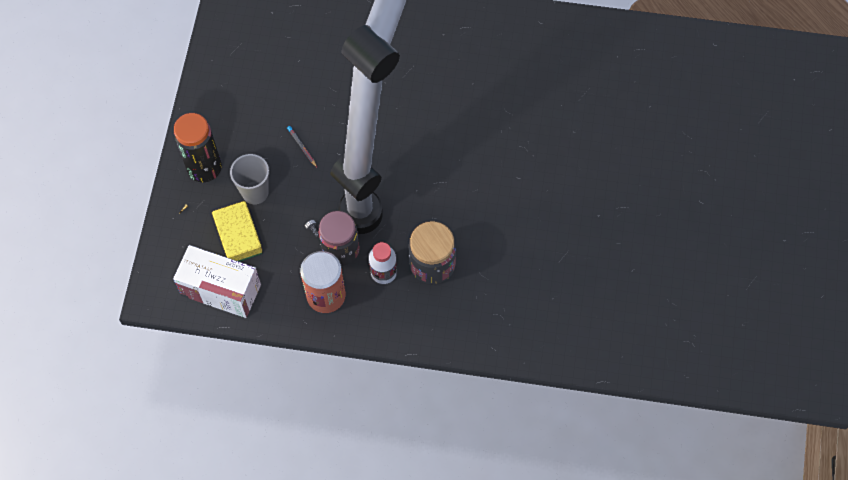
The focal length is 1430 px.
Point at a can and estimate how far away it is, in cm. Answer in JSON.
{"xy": [323, 281], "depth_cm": 231.3}
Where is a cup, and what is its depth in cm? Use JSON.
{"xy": [251, 178], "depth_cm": 250.8}
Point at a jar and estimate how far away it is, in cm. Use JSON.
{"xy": [197, 147], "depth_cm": 239.8}
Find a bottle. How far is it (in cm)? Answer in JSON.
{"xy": [383, 263], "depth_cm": 237.4}
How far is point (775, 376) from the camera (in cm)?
236.8
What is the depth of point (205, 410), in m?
3.272
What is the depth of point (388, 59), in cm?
204.2
